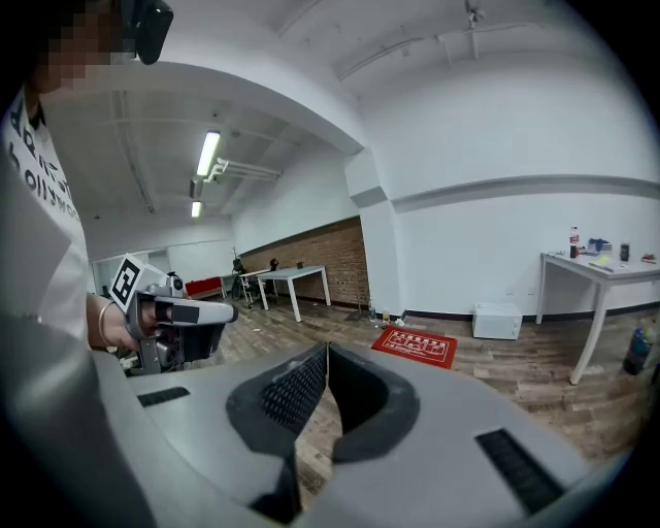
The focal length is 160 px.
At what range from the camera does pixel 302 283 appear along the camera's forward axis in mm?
3135

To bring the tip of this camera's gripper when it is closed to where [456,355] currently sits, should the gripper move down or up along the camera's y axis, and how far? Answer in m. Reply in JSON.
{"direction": "down", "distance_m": 0.709}

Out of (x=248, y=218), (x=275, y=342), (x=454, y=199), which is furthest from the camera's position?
(x=248, y=218)

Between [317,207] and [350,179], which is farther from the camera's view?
[317,207]

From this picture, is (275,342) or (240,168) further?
(240,168)

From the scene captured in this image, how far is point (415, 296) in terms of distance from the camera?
5.795ft

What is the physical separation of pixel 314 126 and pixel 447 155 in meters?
1.323

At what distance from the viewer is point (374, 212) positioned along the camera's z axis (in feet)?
5.767

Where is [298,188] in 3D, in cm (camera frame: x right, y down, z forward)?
(-54.1, -138.0, 259.4)

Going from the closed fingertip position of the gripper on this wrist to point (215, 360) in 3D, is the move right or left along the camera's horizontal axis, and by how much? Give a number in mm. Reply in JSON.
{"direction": "left", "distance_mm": 1269}

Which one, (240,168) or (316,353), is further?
(240,168)

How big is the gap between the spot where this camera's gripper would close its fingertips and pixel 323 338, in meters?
1.781

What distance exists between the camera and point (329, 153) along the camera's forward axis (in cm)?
206.9

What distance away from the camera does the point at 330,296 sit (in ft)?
8.959

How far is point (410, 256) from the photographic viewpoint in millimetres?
1729

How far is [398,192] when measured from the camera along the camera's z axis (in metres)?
1.554

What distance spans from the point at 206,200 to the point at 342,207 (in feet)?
13.992

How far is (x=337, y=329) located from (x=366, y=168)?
1940mm

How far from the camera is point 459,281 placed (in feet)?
4.612

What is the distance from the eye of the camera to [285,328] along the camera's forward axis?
2.063 meters

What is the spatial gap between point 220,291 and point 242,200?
10.030 feet

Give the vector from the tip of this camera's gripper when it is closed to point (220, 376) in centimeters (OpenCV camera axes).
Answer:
(-4.2, -0.2, -5.3)

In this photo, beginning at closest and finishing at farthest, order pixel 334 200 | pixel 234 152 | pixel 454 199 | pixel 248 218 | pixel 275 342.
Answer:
1. pixel 454 199
2. pixel 275 342
3. pixel 334 200
4. pixel 234 152
5. pixel 248 218

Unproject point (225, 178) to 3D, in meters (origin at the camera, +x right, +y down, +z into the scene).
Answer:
(-2.423, -2.024, 2.979)

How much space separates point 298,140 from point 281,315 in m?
3.103

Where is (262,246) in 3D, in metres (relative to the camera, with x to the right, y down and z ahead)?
(-1.774, -0.486, 3.961)

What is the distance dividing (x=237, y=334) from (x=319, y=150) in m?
3.111
